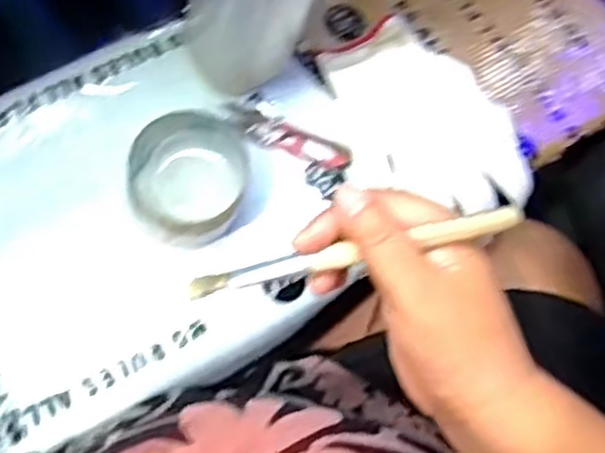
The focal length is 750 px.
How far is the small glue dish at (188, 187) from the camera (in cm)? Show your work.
Opposite edges: (188, 110), (189, 246)
True span across the line of sight ≈ 9.4 cm
Span in the image = √((189 − 188)² + (246 − 110)²) = 136 px
Depth = focal length × true span / span in the image = 750 × 9.4 / 136 = 51.8 cm
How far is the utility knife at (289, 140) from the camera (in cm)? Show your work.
Opposite edges: (225, 107), (351, 163)
True span across the line of sight ≈ 10.3 cm
Span in the image = √((351 − 225)² + (163 − 107)²) = 138 px
Depth = focal length × true span / span in the image = 750 × 10.3 / 138 = 56.0 cm
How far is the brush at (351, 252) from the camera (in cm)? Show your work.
Opposite edges: (189, 289), (524, 215)
True span across the line of sight ≈ 15.7 cm
Span in the image = √((524 − 189)² + (289 − 215)²) = 343 px
Depth = focal length × true span / span in the image = 750 × 15.7 / 343 = 34.3 cm
